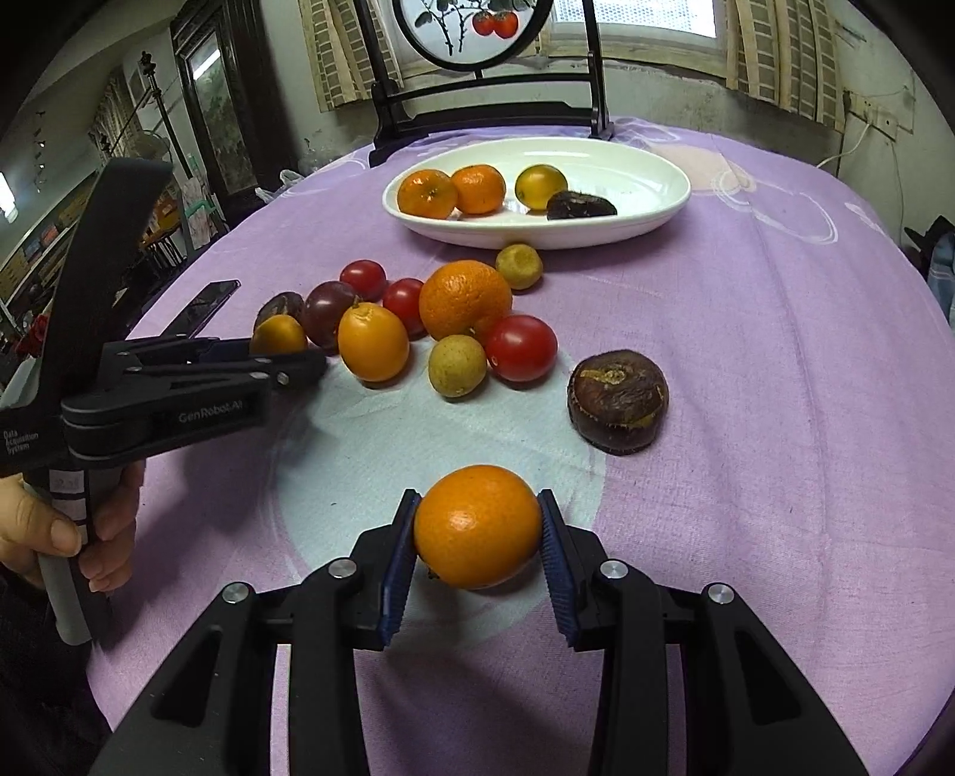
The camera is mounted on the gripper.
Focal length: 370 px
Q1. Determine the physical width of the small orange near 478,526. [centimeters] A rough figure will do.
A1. About 4cm

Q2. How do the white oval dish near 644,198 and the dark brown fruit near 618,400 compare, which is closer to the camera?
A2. The dark brown fruit

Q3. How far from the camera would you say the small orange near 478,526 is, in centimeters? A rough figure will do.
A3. About 9cm

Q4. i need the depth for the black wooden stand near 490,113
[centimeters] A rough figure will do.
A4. About 42cm

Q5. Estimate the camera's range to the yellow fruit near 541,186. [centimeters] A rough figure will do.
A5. About 23cm

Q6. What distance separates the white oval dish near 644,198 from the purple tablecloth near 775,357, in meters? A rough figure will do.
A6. About 0.18m

